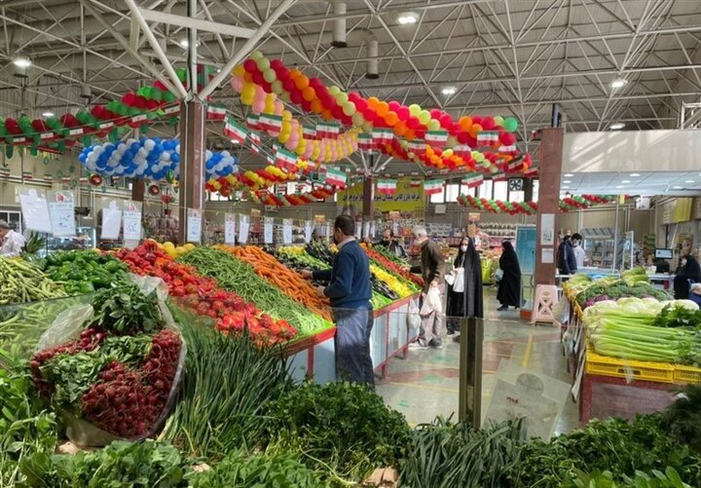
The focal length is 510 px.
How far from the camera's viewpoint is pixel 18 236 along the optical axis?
8.05m

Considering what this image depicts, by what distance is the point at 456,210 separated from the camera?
2819 cm

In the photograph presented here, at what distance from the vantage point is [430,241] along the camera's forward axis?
7.84 metres

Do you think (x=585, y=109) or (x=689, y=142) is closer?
(x=689, y=142)

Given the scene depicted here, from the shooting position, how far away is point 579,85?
1662cm

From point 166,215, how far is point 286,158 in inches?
112

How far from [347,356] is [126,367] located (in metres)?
1.51

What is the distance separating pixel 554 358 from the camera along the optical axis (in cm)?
263

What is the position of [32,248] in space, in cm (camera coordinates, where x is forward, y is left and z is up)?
(424, 265, -4)

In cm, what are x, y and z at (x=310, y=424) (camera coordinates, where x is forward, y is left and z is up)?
(188, 15, -67)

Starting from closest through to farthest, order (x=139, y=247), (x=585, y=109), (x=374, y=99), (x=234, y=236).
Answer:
(x=139, y=247)
(x=234, y=236)
(x=374, y=99)
(x=585, y=109)

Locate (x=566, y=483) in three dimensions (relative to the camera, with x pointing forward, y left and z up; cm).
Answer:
(144, -61, -68)

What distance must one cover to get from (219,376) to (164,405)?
0.79 ft

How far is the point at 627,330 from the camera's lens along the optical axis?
3.33m

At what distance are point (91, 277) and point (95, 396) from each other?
1.62 metres

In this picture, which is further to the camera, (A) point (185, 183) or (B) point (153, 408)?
(A) point (185, 183)

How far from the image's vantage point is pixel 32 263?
10.5 ft

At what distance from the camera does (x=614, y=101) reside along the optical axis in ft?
62.5

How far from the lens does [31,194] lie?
3643mm

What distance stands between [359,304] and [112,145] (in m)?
10.1

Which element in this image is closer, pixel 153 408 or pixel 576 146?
pixel 153 408

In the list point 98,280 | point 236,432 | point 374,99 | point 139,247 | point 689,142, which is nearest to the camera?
point 236,432

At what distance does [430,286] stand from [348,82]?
1008cm
